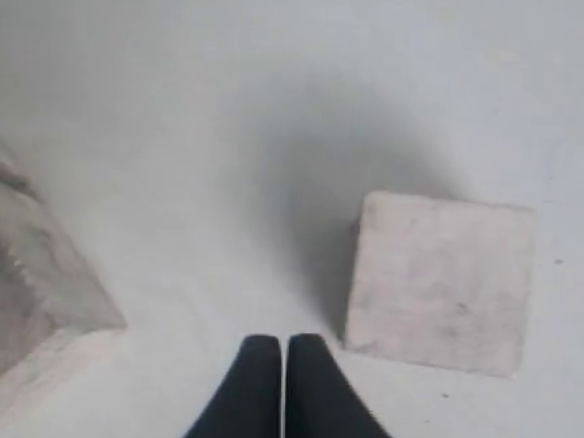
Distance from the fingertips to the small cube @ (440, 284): 1.9 inches.
